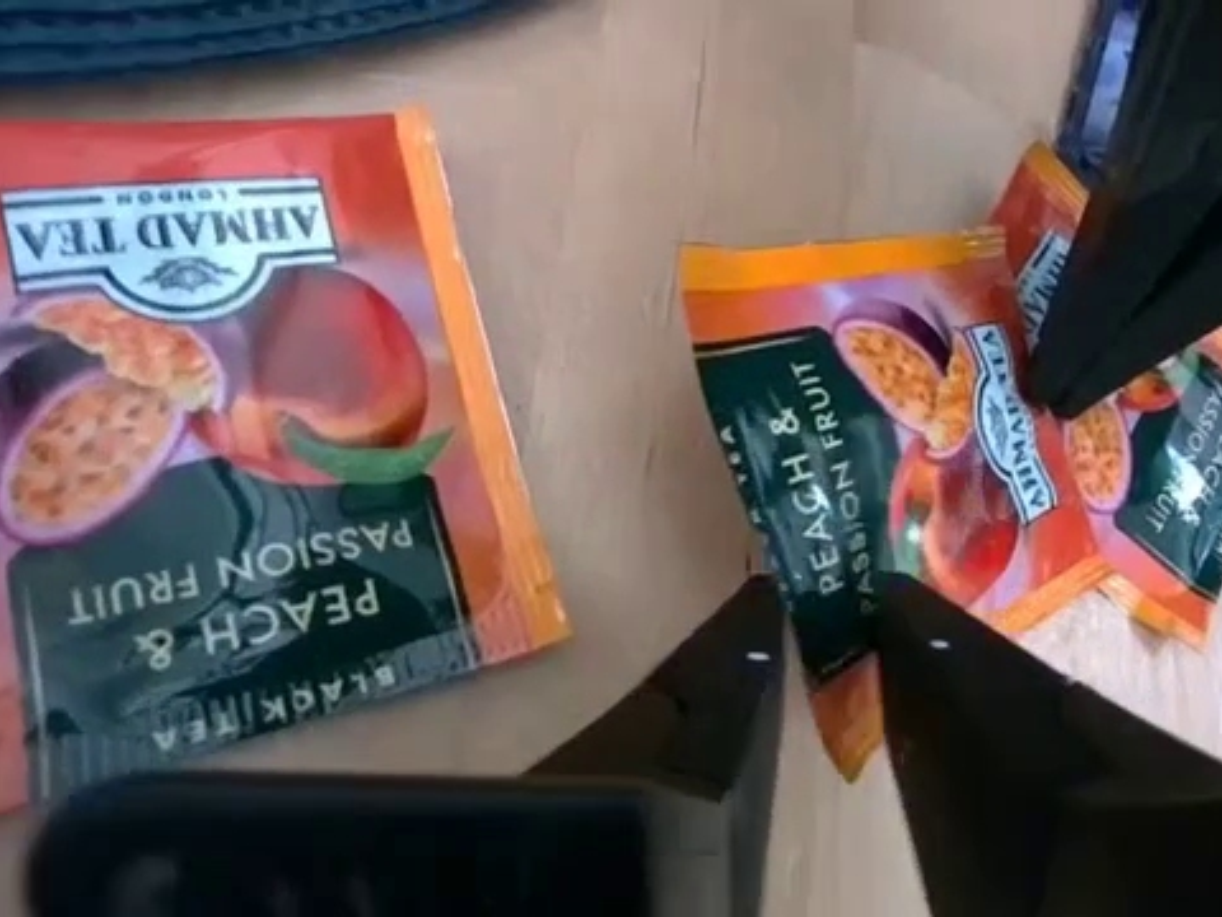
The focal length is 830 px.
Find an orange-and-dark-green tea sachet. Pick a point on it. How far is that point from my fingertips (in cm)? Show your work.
Where the fingertips would meet: at (804, 610), depth ≈ 11.0 cm
Orange-and-dark-green tea sachet: at (225, 551), depth ≈ 9.0 cm
Forward = object depth - fingertip depth = 9.0 - 11.0 = -2.0 cm
Right of the fingertips ≈ -6.6 cm
Down from the fingertips ≈ -1.0 cm
Straight-line distance = √(forward² + right² + down²) = √((-2.0)² + (-6.6)² + (-1.0)²) = 7.0 cm
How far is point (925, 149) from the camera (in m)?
0.156
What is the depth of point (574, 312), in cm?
11.8
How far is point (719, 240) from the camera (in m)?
0.132
